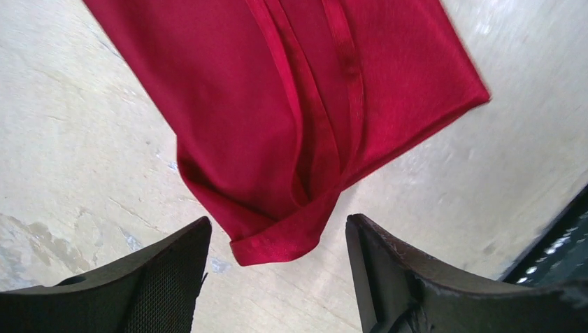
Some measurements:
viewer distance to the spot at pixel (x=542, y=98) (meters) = 0.145
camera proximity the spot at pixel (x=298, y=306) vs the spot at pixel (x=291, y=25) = spot at pixel (x=291, y=25)
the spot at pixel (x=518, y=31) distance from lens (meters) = 0.135
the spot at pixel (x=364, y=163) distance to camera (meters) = 0.172
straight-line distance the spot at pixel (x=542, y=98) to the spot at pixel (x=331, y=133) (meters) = 0.105
